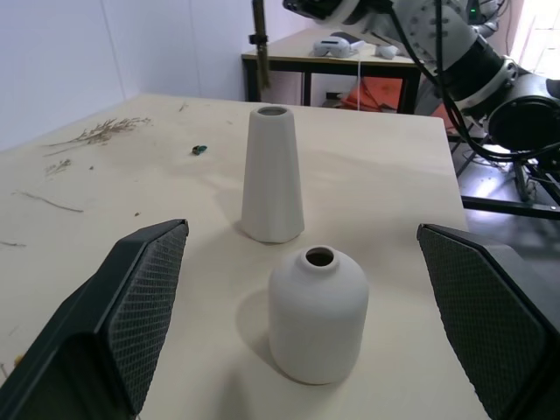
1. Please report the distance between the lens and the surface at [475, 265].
7.5 cm
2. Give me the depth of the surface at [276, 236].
35.4 cm
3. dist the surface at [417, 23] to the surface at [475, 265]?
32.0 cm
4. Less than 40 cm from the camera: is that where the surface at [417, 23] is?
yes
